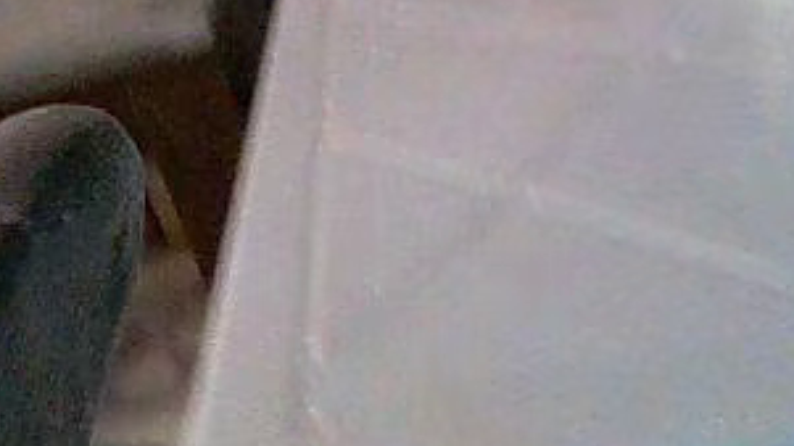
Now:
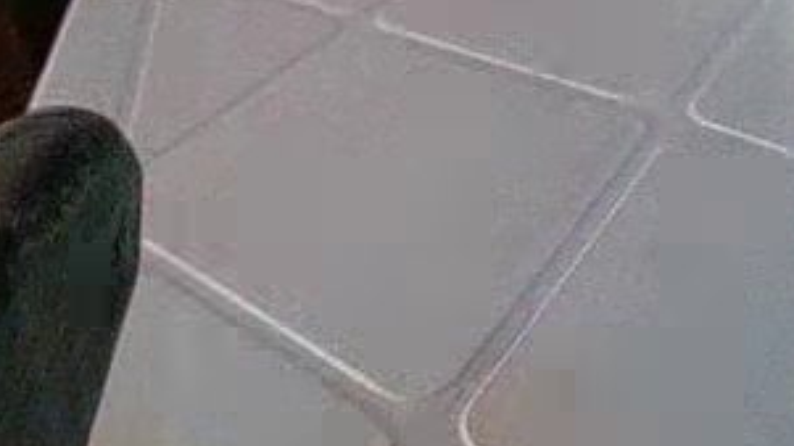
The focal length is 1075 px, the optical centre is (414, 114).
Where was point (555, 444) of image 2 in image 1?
[577, 197]
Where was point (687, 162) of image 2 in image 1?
[663, 74]
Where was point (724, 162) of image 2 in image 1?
[684, 72]
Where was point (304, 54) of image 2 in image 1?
[431, 48]
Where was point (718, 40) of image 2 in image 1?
[692, 11]
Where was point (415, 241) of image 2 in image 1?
[503, 127]
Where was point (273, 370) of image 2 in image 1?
[428, 188]
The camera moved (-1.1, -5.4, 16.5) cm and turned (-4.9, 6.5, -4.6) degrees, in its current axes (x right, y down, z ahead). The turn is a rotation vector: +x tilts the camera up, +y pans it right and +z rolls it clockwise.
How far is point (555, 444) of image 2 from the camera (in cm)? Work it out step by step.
In image 1: (577, 197)
Lens distortion: small
Corrected for the turn = (577, 197) rotated by (4.9, -6.5, 4.6) degrees = (450, 112)
Parallax in y = 112 - 444 = -332 px
Pixels from centre = 112 - 114 = -2 px
Depth = (focal length · move down - pixels from centre · move ahead) / parallax = (1075 · (-5.4) - (-2) · 16.5) / (-332) = (-5805 - (-33)) / (-332) = -5772 / (-332) = 17.4 cm
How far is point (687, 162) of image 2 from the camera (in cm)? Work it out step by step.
In image 1: (663, 74)
Lens distortion: small
Corrected for the turn = (663, 74) rotated by (4.9, -6.5, 4.6) degrees = (544, -2)
Parallax in y = -2 - 162 = -164 px
Pixels from centre = -2 - 114 = -116 px
Depth = (focal length · move down - pixels from centre · move ahead) / parallax = (1075 · (-5.4) - (-116) · 16.5) / (-164) = (-5805 - (-1914)) / (-164) = -3891 / (-164) = 23.7 cm
